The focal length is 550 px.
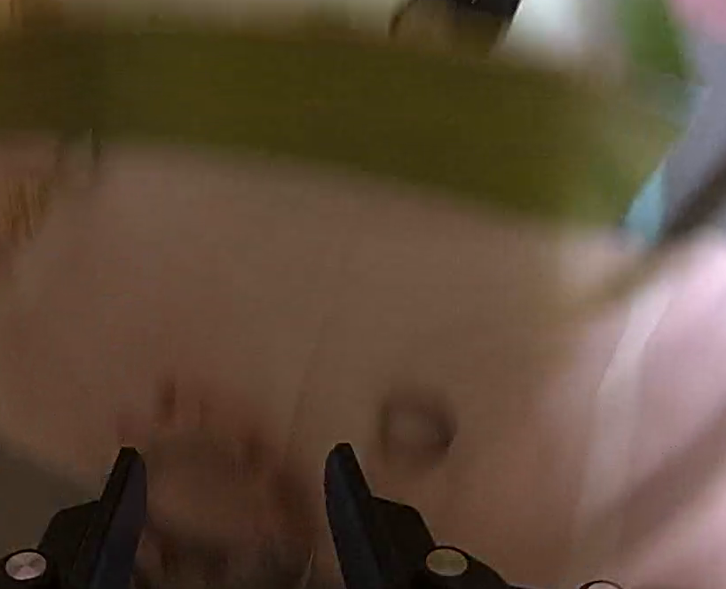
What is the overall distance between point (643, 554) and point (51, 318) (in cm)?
20.6

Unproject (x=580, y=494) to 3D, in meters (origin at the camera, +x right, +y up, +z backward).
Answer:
(0.068, -0.057, -0.147)

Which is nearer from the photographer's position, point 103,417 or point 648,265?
point 103,417

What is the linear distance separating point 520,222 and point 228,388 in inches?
4.27

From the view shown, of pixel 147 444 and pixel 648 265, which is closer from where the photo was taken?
pixel 147 444

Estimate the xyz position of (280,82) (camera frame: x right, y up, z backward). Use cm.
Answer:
(-2.0, 5.8, -14.0)

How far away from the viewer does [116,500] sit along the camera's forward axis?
88mm

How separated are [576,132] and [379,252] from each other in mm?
71

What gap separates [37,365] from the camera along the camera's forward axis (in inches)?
6.02

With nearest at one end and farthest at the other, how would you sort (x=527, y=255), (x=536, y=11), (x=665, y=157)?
(x=665, y=157), (x=527, y=255), (x=536, y=11)

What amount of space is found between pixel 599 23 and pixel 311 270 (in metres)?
0.18

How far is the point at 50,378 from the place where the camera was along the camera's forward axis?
0.497 feet

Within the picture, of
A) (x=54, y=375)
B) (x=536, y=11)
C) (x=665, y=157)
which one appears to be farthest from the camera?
(x=536, y=11)

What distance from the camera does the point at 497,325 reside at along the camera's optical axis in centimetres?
16.4

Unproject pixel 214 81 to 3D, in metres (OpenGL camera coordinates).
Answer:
(-0.039, 0.061, -0.142)

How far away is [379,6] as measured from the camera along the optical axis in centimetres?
21.4

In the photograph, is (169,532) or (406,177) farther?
(406,177)

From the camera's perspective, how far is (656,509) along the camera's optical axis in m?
0.15

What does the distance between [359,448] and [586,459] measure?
0.229 ft

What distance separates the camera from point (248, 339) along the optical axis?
0.16 metres

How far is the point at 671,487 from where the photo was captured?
0.486 ft

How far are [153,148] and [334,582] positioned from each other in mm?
157

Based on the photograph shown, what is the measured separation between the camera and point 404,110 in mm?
142
